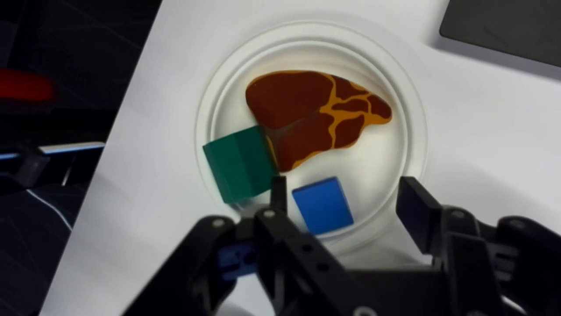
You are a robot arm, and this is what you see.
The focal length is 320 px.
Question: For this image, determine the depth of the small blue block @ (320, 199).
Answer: 166mm

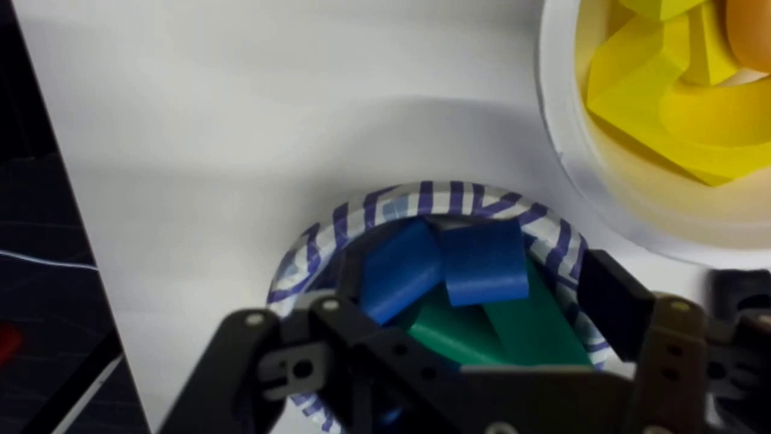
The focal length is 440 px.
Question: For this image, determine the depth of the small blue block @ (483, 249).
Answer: 161mm

